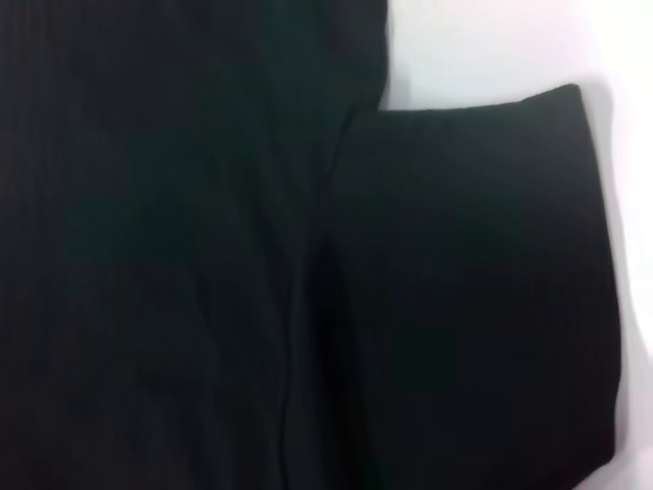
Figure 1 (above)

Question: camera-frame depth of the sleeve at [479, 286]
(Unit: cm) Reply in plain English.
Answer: About 21.3 centimeters from the camera.

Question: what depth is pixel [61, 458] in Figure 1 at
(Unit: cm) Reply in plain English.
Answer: The depth is 31.9 centimeters.

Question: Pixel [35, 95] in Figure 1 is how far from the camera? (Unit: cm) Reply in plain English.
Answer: 39.5 centimeters from the camera.

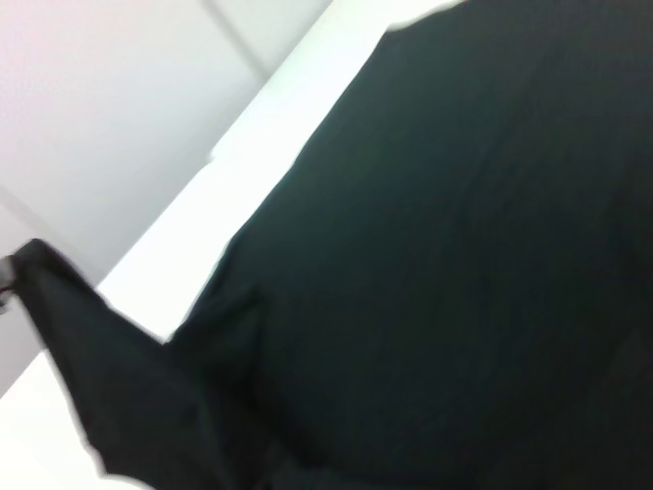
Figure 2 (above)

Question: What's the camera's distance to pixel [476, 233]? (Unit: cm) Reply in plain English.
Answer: 41.7 centimeters or so.

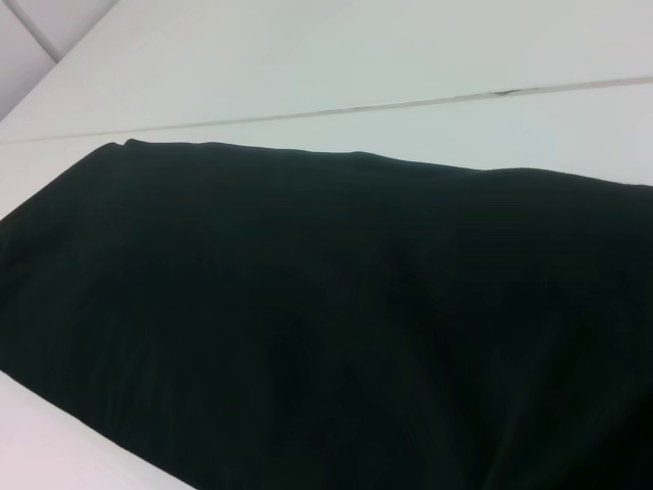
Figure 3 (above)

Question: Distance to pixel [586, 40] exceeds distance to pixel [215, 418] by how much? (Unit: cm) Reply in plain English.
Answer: Estimated 9.9 centimeters.

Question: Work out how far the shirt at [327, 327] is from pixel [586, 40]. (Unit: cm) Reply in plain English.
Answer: About 25.4 centimeters apart.

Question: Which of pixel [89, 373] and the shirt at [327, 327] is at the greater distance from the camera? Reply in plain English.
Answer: Pixel [89, 373], I'd say.

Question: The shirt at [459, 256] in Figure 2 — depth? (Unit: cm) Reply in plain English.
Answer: Depth: 41.1 centimeters.

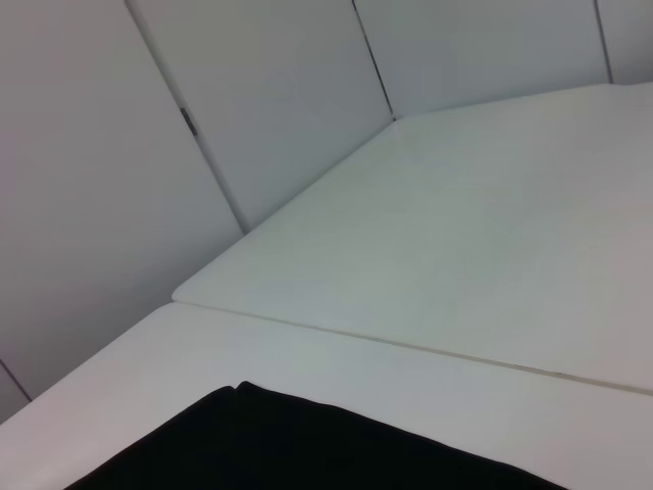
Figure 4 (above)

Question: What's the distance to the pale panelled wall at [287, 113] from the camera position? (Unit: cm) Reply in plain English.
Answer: Roughly 101.6 centimeters.

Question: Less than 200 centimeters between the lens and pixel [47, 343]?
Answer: Yes.

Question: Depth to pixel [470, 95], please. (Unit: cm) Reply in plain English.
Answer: Depth: 106.4 centimeters.

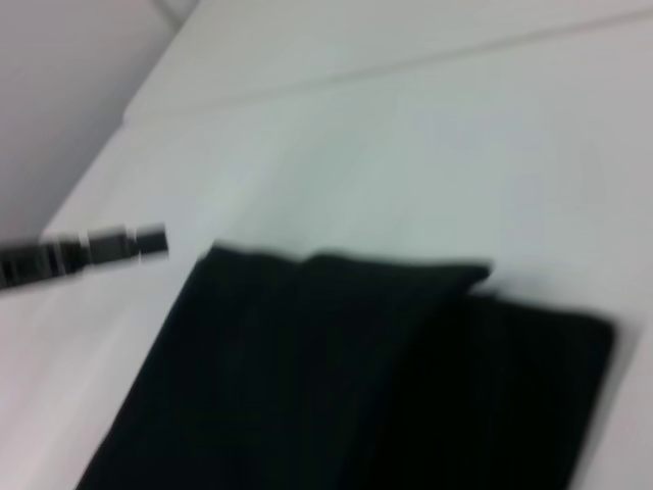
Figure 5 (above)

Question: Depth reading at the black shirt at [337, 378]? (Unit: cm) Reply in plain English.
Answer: I'd estimate 31.7 centimeters.

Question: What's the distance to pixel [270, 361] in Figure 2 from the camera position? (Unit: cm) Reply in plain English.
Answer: 45.7 centimeters from the camera.

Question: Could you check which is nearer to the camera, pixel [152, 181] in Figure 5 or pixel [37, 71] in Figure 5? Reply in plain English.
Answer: Going with pixel [152, 181] in Figure 5.

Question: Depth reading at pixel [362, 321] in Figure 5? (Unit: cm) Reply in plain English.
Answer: I'd say 33.0 centimeters.

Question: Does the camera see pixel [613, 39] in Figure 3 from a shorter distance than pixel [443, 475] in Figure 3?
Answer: No.

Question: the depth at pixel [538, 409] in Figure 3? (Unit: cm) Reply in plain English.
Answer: The camera is 23.5 centimeters from pixel [538, 409] in Figure 3.

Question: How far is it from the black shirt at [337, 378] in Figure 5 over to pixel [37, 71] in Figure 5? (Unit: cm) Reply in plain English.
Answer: About 69.7 centimeters.

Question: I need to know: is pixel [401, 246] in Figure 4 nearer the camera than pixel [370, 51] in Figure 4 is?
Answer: Yes.

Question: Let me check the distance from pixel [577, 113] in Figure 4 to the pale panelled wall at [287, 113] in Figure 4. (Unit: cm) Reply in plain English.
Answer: approx 44.1 centimeters

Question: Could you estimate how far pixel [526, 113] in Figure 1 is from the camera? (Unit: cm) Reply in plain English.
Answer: 21.5 centimeters, roughly.

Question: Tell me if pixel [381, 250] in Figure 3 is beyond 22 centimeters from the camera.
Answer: Yes.

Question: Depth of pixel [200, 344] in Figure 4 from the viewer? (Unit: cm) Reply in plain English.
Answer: 70.4 centimeters or so.

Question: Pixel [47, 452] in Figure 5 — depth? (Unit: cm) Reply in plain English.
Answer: Close to 46.4 centimeters.

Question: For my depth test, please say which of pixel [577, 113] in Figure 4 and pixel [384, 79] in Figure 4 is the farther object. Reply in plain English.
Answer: Pixel [384, 79] in Figure 4 is further.

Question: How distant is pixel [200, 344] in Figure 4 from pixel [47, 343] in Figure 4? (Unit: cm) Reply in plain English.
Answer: roughly 32.5 centimeters

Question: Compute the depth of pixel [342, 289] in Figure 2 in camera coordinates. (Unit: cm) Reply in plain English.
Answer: It's 46.4 centimeters away.

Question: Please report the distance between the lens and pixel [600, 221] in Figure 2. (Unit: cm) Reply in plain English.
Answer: Somewhere near 35.9 centimeters.

